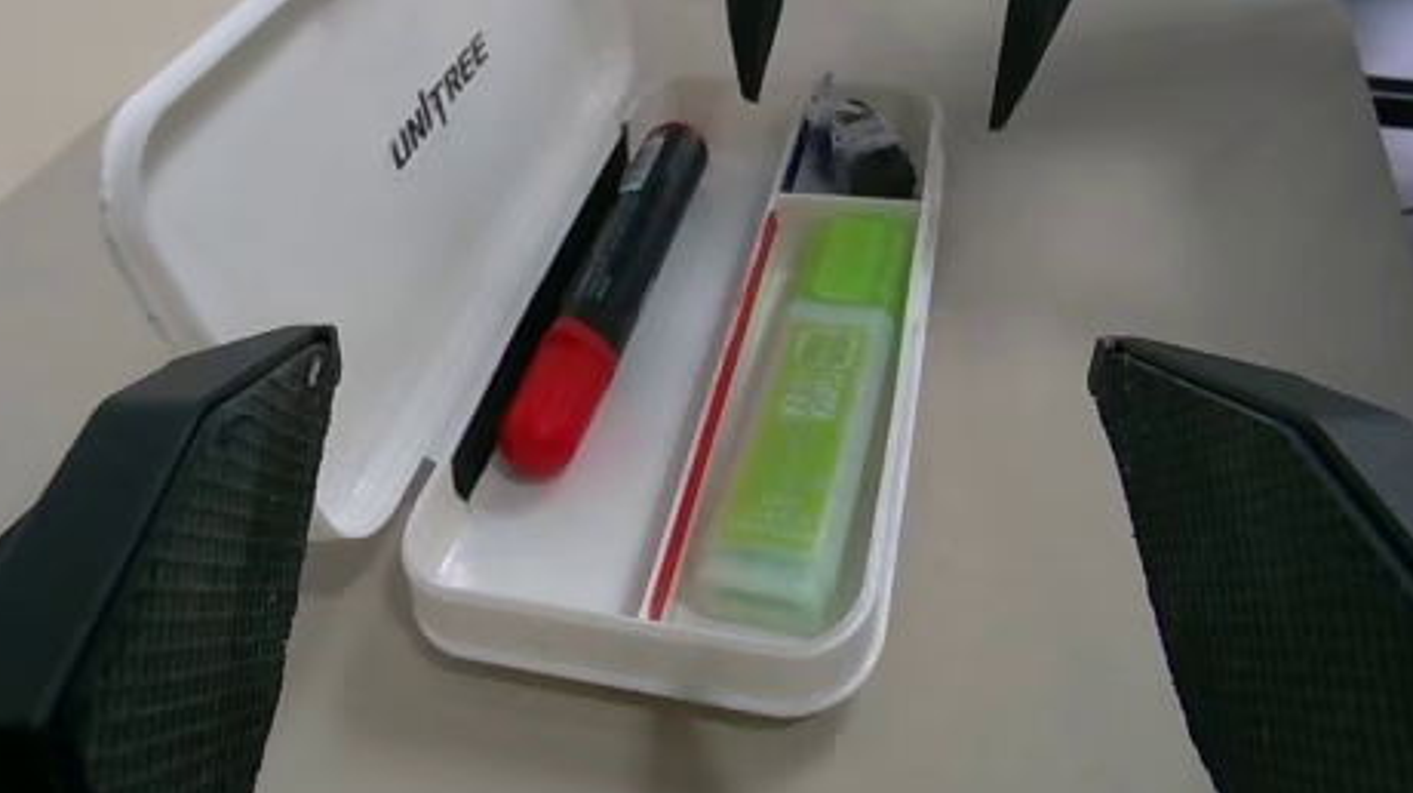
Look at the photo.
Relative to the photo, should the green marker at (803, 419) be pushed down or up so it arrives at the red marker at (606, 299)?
up

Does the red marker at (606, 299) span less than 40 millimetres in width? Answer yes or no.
yes

